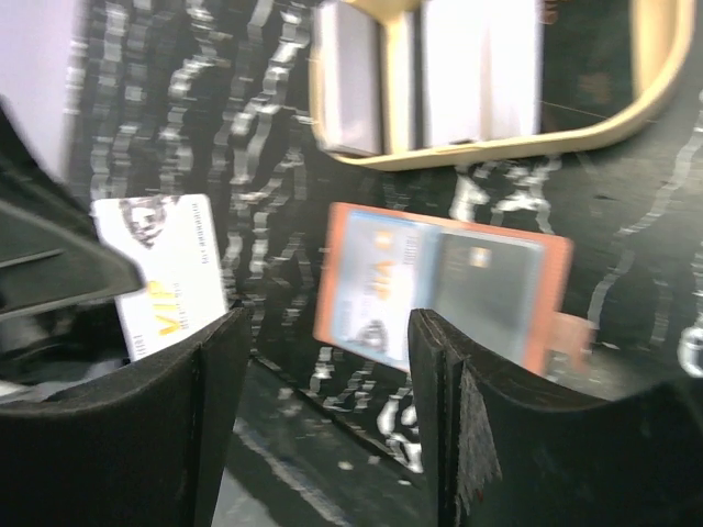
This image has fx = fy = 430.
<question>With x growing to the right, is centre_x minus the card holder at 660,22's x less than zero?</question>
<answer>yes</answer>
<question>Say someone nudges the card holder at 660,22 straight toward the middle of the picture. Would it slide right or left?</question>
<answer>left</answer>
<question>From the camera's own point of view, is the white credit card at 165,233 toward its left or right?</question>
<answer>left</answer>
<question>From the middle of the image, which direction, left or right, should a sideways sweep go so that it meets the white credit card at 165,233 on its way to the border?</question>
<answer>left</answer>
